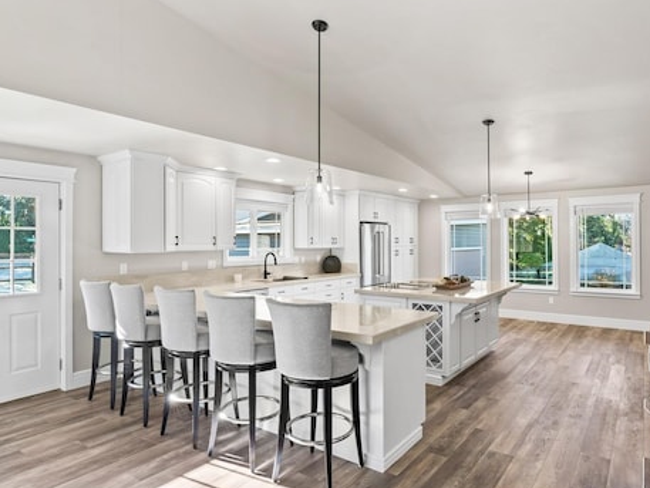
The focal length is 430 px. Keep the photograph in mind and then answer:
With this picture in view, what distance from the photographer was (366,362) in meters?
2.65

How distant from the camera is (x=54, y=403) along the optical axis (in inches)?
156

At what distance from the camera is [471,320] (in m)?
4.51

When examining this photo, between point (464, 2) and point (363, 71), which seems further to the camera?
point (363, 71)

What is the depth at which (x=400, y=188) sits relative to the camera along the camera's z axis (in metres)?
6.60

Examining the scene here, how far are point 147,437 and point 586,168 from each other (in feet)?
19.9

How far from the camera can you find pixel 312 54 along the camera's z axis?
12.4 feet

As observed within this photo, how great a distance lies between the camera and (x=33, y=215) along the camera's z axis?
13.6 feet

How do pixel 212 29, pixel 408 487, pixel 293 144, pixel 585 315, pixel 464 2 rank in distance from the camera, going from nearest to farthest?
pixel 408 487
pixel 464 2
pixel 212 29
pixel 293 144
pixel 585 315

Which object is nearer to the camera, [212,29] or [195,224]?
[212,29]

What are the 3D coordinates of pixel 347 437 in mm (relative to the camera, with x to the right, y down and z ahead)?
(147, 1181, 2633)

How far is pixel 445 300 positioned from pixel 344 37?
8.28 feet

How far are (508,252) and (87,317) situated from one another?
20.9 ft

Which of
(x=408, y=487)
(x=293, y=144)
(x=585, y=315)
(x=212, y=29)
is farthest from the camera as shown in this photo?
(x=585, y=315)

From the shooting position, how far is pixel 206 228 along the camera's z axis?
16.5 feet

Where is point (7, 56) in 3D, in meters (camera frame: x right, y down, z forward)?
(-1.84, -1.10, 2.71)

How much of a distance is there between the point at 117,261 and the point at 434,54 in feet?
12.0

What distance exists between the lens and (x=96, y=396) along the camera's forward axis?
13.6 feet

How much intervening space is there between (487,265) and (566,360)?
3.01 metres

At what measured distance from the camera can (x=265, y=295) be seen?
520 centimetres

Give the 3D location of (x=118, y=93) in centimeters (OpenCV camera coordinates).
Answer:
(-144, -106, 318)

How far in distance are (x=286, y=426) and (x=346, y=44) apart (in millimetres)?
2918
